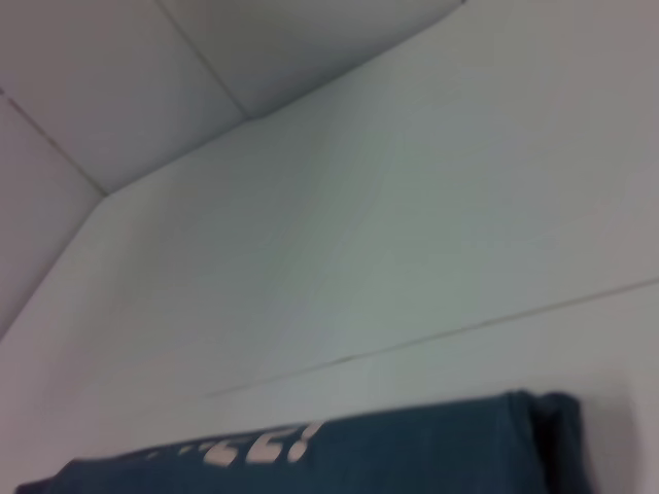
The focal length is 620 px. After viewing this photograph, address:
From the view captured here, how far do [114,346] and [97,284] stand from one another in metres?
0.218

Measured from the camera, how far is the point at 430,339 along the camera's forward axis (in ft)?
1.423

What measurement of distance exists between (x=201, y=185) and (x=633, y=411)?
0.761 meters

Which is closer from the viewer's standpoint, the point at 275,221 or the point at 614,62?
the point at 614,62

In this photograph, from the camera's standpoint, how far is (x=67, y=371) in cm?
76.2

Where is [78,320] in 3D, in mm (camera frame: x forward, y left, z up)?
(861, 351, -96)

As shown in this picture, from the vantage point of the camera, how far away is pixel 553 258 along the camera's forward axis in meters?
0.418

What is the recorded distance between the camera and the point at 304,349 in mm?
508

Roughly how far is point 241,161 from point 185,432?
0.502 meters

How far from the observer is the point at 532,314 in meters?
0.395

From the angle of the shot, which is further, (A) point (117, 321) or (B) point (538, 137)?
(A) point (117, 321)

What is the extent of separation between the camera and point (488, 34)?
74.2 centimetres

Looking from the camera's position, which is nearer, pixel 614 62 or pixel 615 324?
pixel 615 324

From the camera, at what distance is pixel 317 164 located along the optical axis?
76.0 centimetres

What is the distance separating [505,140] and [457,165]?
4.6 cm

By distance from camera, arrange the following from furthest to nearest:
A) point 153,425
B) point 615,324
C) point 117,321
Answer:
1. point 117,321
2. point 153,425
3. point 615,324

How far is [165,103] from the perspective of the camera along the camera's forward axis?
3.496 ft

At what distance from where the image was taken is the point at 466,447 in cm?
32.2

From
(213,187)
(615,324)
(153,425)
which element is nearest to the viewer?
(615,324)

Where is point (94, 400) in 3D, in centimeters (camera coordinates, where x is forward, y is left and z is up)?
(66.5, 25.5, -15.9)

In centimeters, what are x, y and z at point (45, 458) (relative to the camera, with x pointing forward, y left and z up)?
(63.8, 29.3, -21.1)

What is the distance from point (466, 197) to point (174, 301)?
369 mm

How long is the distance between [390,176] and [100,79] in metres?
0.656
